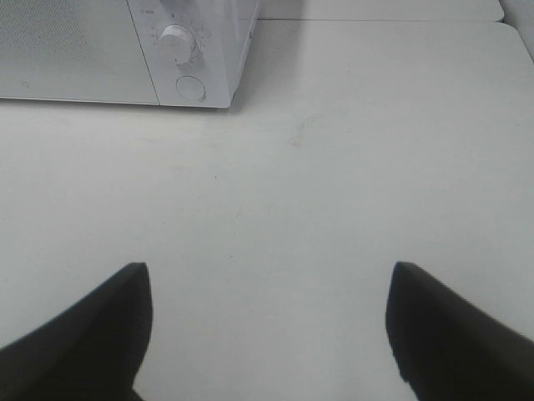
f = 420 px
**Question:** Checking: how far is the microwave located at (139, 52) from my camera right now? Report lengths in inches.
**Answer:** About 18.7 in from the camera.

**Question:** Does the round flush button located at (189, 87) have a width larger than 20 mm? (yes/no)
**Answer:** yes

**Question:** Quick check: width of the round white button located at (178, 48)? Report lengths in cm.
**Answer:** About 4.1 cm, judging by the image.

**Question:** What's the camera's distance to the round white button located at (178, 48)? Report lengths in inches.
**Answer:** Approximately 17.5 in.

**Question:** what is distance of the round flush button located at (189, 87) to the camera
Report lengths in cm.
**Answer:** It's 50.4 cm away.

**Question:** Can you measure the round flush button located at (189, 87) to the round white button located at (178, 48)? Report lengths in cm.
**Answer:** Close to 6.5 cm.

